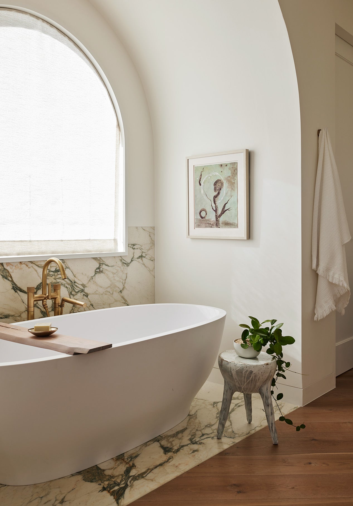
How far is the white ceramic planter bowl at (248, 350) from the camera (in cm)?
227.9
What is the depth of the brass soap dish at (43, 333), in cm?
208.0
